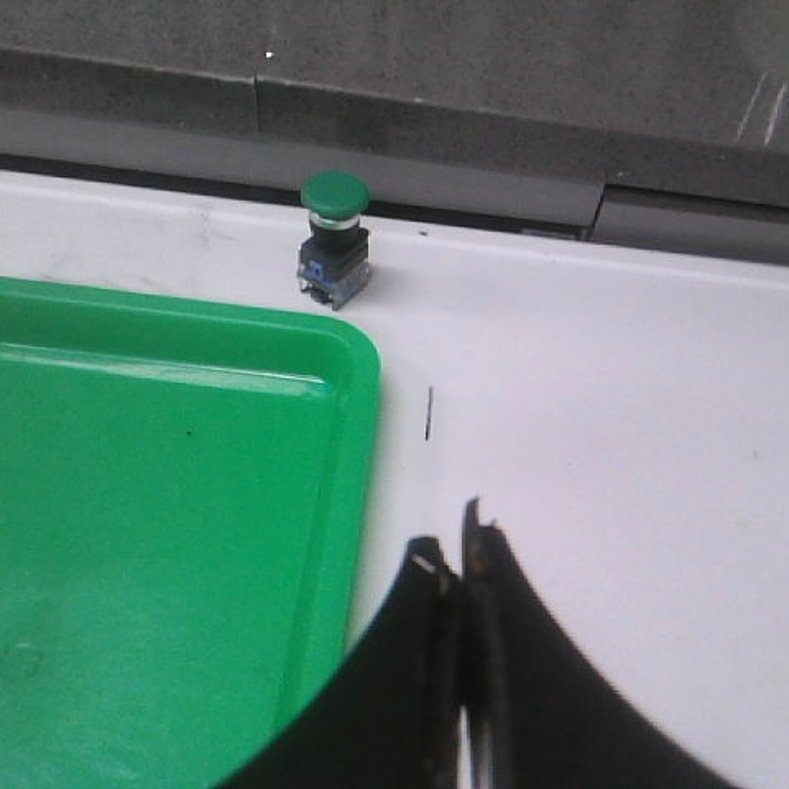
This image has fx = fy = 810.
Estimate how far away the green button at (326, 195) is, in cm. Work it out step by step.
Physical size: about 3.7 cm
Edge pixels: (301, 195), (369, 195)
Size in the image = 369 - 301 = 68 px
Depth = focal length * physical size / size in the image = 810 * 3.7 / 68 = 44.1 cm
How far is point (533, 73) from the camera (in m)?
0.525
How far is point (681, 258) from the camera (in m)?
0.569
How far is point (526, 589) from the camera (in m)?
0.095
